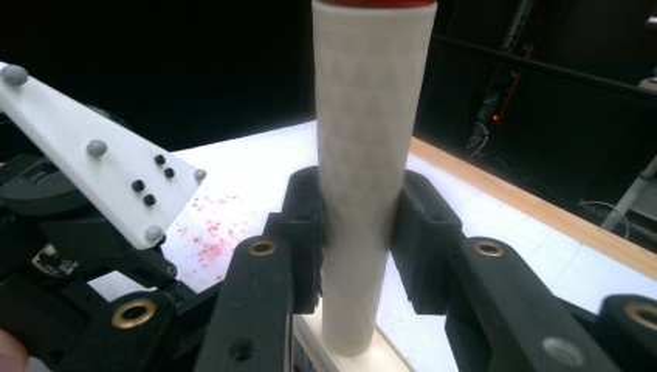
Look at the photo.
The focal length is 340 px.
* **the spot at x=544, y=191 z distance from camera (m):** 1.7
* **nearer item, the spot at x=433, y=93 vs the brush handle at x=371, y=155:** brush handle at x=371, y=155
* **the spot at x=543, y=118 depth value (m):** 1.6
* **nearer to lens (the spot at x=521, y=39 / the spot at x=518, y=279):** spot at x=518, y=279
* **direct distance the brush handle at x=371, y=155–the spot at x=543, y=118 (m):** 1.9
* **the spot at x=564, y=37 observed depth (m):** 1.6
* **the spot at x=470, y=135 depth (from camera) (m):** 1.8
